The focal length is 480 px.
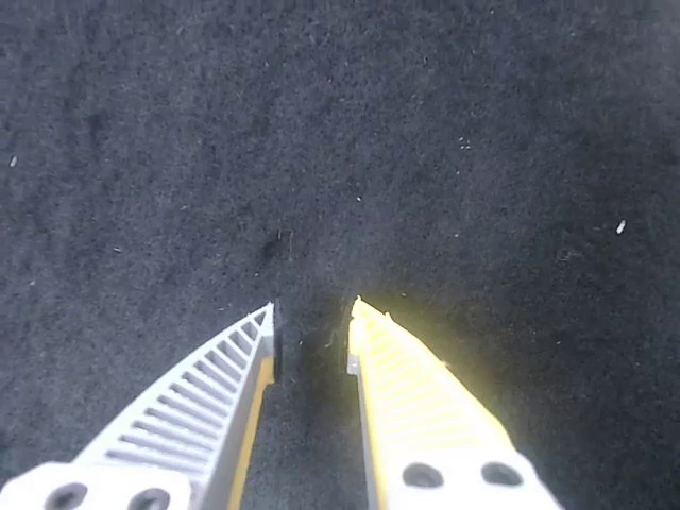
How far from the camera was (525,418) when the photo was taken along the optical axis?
0.453ft

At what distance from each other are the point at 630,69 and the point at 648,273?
5.9cm

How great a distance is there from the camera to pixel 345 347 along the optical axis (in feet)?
0.451

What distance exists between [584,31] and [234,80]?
0.339ft

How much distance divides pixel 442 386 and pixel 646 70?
115 mm

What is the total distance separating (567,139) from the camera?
0.140m

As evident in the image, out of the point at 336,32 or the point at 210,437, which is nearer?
the point at 210,437

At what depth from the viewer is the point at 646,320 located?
0.138m

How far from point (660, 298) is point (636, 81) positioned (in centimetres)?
6.3

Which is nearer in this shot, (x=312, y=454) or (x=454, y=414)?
(x=454, y=414)

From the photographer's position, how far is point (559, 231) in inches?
5.49

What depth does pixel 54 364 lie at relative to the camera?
0.141 meters

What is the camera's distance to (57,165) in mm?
143

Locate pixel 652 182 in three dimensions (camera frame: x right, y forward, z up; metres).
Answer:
(0.094, 0.140, 0.019)

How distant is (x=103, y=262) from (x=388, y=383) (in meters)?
0.092

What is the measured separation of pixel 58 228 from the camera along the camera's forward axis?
0.143 m

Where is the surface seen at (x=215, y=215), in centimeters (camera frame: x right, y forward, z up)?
(-3.3, 14.1, 1.0)

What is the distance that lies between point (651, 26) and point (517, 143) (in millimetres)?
53

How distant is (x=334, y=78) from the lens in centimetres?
14.2

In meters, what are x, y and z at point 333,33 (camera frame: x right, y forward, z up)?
(0.002, 0.142, 0.063)
